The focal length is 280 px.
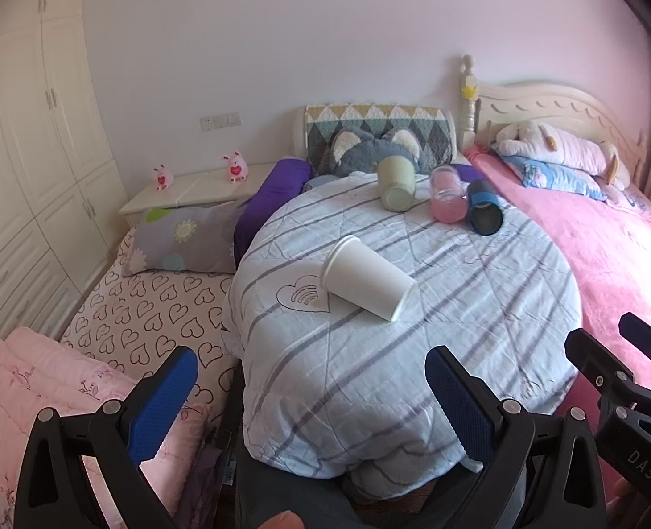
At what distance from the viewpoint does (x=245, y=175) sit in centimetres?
132.1

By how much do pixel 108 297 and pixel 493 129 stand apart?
209.0 cm

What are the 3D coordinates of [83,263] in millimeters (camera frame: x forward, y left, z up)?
(1267, 1559, 13)

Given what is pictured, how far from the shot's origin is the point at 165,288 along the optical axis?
3.281 ft

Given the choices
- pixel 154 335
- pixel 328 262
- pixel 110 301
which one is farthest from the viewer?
pixel 110 301

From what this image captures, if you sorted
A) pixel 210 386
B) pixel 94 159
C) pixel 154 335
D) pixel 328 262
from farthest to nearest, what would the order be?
pixel 94 159 → pixel 154 335 → pixel 210 386 → pixel 328 262

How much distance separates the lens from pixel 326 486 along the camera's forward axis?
0.31 m

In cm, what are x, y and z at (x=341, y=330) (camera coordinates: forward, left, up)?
(29.5, -1.8, -7.2)

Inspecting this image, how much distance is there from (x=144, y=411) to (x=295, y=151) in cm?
125.7

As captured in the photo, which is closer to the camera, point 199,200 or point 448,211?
point 448,211

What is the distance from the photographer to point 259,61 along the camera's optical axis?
1.09m

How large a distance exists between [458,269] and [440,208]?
5.06 inches

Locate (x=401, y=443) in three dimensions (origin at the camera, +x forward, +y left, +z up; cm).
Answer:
(23.0, -8.1, -18.1)

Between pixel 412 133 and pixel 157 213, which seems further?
pixel 157 213

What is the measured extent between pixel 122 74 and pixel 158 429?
201.6 centimetres

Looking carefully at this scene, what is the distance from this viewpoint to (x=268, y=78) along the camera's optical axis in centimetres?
114.9

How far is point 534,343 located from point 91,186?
2.17 m

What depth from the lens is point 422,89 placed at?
1.10m

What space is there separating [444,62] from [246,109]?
3.490 ft

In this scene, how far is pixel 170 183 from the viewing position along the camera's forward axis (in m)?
1.43

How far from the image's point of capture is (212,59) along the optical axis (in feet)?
3.52

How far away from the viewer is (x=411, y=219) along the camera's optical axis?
465 mm

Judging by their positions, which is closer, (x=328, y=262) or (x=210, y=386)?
(x=328, y=262)
